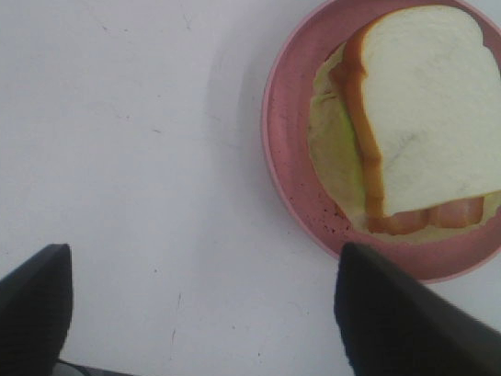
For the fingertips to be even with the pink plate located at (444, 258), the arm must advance 17.8 cm.
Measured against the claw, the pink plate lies right.
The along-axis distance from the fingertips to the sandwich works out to 18.3 cm.
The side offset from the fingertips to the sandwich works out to 13.2 cm right.
